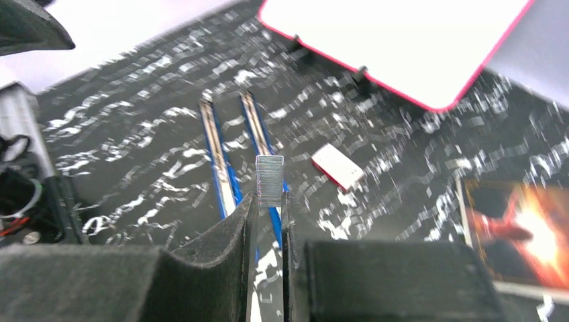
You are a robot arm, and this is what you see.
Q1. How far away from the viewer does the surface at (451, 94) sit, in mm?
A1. Around 411 millimetres.

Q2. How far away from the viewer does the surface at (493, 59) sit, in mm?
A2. Around 528 millimetres.

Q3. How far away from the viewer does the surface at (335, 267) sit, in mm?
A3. Around 32 millimetres.

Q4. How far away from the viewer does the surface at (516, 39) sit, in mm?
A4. Around 493 millimetres.

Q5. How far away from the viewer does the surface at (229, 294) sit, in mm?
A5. Around 64 millimetres.

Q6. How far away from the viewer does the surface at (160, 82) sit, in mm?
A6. Around 578 millimetres.

